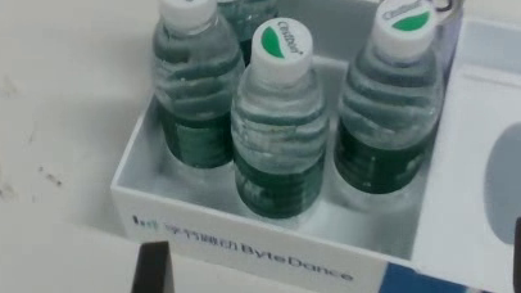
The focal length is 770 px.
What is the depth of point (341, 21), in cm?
58.6
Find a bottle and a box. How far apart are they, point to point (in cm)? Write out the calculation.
Bottle: at (281, 109), depth: about 42.8 cm
Box: at (398, 261), depth: about 45.6 cm
Gap across the image: about 11.2 cm
Depth gap = 45.6 - 42.8 = 2.8 cm
Straight-line distance = sqrt(gap across the image^2 + depth gap^2) = sqrt(11.2^2 + 2.8^2) = 11.5 cm
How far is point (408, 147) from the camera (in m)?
0.474
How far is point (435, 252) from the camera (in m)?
0.460
